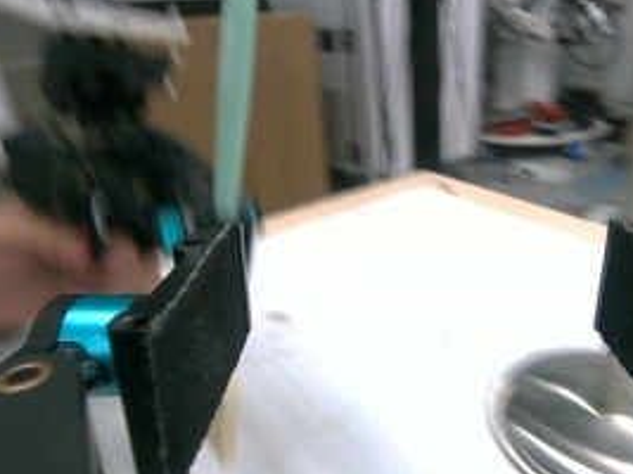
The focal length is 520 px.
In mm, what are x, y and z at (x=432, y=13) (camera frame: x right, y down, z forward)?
(322, -619, 1390)

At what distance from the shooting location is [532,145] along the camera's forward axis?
9.896 feet

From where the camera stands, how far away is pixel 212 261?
0.086 metres

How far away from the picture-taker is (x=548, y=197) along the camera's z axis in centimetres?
240.3

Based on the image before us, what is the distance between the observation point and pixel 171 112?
1817 millimetres

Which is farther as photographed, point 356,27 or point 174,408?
point 356,27

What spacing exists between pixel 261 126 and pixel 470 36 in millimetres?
1230

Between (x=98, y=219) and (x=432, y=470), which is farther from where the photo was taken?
(x=432, y=470)

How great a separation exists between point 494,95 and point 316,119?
67.13 inches

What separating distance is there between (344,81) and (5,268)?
2.240m

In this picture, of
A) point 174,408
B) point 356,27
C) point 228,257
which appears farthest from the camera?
point 356,27

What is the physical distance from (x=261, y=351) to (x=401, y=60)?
50.72 inches

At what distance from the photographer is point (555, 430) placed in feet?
1.038

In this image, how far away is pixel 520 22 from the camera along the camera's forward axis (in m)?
2.926

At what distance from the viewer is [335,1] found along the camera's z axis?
2242 millimetres

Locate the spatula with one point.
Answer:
(233, 93)

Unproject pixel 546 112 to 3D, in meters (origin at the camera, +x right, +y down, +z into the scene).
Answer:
(1.390, -0.753, 2.976)

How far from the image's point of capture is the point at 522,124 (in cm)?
302.5
